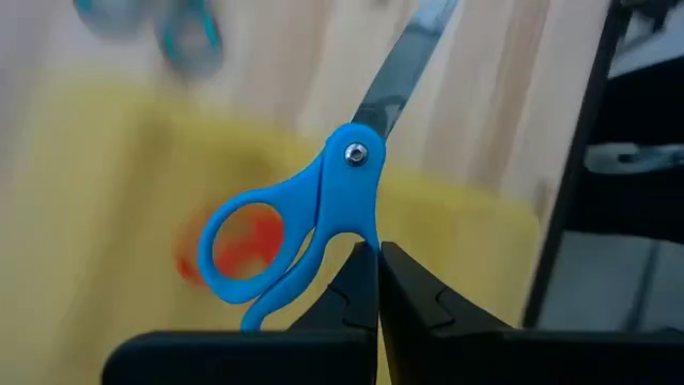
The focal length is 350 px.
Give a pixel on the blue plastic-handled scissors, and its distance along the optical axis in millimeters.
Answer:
(310, 218), 102 millimeters

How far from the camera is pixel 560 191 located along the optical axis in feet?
0.982

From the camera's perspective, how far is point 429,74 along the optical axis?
9.73 inches

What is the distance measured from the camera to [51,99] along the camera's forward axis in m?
0.177

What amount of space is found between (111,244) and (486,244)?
0.849 feet

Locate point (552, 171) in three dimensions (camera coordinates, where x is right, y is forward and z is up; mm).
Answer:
(177, 294, 21)

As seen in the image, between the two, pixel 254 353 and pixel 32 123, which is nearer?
pixel 254 353

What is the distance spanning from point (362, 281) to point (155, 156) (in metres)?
0.167

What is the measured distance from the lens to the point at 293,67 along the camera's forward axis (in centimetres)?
21.6

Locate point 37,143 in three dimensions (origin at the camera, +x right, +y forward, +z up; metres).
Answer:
(-0.159, 0.177, 0.027)

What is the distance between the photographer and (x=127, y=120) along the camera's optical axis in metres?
0.189

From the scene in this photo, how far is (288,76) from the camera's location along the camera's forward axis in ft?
0.707

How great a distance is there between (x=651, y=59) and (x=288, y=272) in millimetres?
390

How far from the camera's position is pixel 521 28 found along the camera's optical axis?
10.66 inches

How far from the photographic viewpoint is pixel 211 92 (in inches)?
7.94

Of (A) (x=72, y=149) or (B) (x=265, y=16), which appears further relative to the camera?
(B) (x=265, y=16)

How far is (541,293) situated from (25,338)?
36.3 cm

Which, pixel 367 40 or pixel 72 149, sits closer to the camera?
pixel 72 149

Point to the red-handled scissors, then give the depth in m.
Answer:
(231, 245), 0.209 m

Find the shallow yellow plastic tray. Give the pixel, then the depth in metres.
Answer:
(118, 183), 0.190 metres
